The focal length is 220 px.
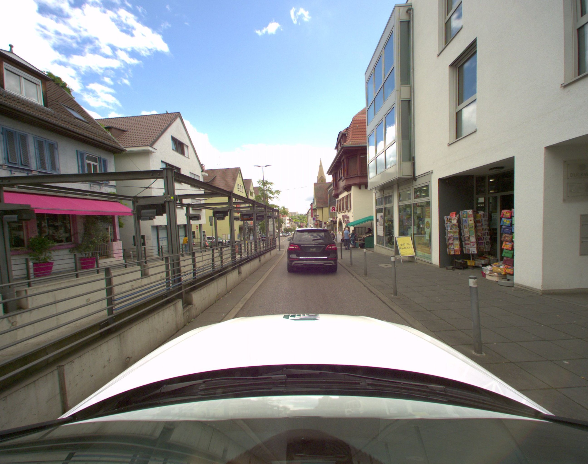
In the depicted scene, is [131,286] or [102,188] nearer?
[131,286]

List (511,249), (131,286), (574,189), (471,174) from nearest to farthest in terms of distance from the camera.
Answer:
(574,189) < (511,249) < (131,286) < (471,174)

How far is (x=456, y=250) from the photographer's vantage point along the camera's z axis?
7.18 metres

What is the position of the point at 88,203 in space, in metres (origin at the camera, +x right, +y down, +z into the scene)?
(-11.34, -1.47, 11.88)

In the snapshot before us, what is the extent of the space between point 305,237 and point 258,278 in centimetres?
231

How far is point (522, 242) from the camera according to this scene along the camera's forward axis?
190 inches

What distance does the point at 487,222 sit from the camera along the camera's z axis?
7304 mm

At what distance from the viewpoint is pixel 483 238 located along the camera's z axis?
24.1 ft

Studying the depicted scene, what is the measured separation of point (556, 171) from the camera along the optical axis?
4401mm

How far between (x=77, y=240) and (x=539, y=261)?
18.2 meters

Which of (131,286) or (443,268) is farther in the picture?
(443,268)

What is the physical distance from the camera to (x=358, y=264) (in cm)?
982

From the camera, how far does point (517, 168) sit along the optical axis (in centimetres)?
487

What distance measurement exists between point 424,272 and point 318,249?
11.4 feet

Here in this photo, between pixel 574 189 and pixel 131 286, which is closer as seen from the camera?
pixel 574 189

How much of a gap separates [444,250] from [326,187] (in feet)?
174

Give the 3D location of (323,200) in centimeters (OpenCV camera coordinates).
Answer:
(662, -786, 5717)

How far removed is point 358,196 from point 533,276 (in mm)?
16169

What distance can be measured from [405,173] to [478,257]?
403cm

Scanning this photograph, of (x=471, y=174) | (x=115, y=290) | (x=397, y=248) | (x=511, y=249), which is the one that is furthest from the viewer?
(x=397, y=248)

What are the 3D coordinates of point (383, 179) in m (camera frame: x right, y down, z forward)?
(4.19, -2.45, 10.74)

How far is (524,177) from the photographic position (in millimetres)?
4742

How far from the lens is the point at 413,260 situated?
956cm
